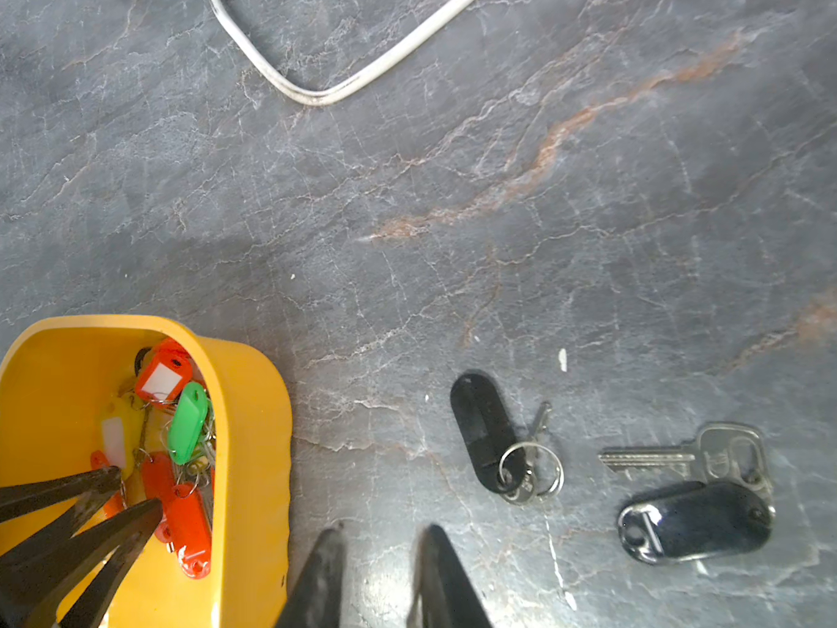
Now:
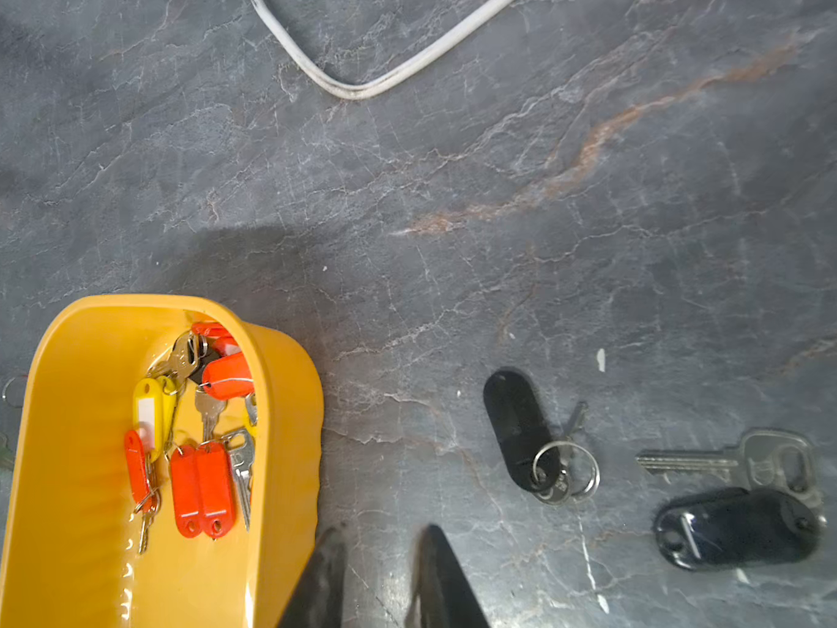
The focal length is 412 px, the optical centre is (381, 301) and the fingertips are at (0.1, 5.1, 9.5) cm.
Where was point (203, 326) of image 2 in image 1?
[169, 341]
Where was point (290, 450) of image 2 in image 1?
[255, 465]
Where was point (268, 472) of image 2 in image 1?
[229, 491]
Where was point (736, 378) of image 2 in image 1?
[692, 374]
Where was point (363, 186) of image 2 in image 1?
[328, 192]
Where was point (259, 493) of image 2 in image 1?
[219, 512]
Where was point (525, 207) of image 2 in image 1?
[486, 210]
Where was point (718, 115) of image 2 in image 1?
[669, 114]
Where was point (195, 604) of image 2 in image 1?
[171, 622]
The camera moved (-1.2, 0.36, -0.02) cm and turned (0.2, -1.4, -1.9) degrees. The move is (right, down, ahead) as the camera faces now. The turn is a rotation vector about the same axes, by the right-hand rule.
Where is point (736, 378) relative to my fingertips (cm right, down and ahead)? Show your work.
In image 1: (692, 374)
Lens distortion: small
Without the rotation = (692, 374) rotated by (-0.2, 1.4, 1.9) degrees = (706, 388)
Shift in x = 706 - 736 = -30 px
Pixels from centre = 706 - 381 = 325 px
Depth = (focal length * move right - pixels from centre * move ahead) / shift = (412 * (-1.2) - 325 * (-0.02)) / (-30) = (-494.4 - (-6.5)) / (-30) = -487.9 / (-30) = 16.3 cm
Right of the camera ~ 14.1 cm
Down from the camera ~ 2.8 cm
Offset = (right, down, depth) - fingertips = (14.1, 2.8, 16.3) - (0.1, 5.1, 9.5) = (14.0, -2.3, 6.8) cm
Between the fingers? no
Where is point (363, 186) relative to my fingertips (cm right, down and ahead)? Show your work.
In image 1: (328, 192)
Lens distortion: small
Without the rotation = (328, 192) rotated by (-0.2, 1.4, 1.9) degrees = (342, 192)
Shift in x = 342 - 363 = -21 px
Pixels from centre = 342 - 381 = -39 px
Depth = (focal length * move right - pixels from centre * move ahead) / shift = (412 * (-1.2) - (-39) * (-0.02)) / (-21) = (-494.4 - 0.78) / (-21) = -495.18 / (-21) = 23.6 cm
Right of the camera ~ -1.0 cm
Down from the camera ~ -6.2 cm
Offset = (right, down, depth) - fingertips = (-1.0, -6.2, 23.6) - (0.1, 5.1, 9.5) = (-1.1, -11.3, 14.1) cm
Between the fingers? no
